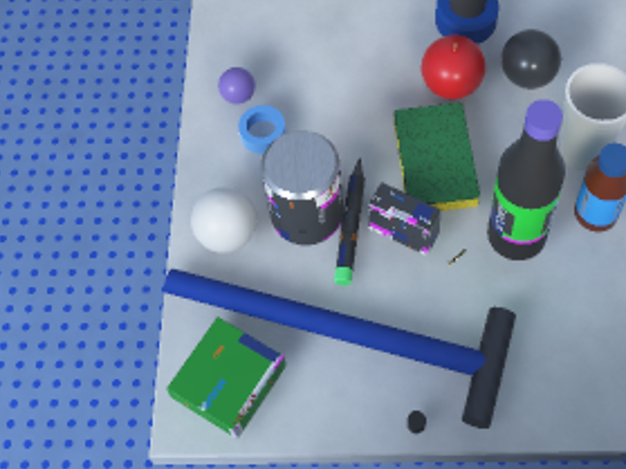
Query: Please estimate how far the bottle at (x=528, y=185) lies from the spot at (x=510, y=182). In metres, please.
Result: 0.018 m
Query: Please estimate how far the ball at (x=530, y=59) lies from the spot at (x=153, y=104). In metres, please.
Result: 1.048 m
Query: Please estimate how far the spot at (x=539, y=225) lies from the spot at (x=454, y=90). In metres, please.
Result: 0.192 m
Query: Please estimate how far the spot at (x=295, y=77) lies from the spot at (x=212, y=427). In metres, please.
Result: 0.389 m
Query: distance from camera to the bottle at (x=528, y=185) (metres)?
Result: 0.985 m
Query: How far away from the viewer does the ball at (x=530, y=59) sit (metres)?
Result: 1.150 m
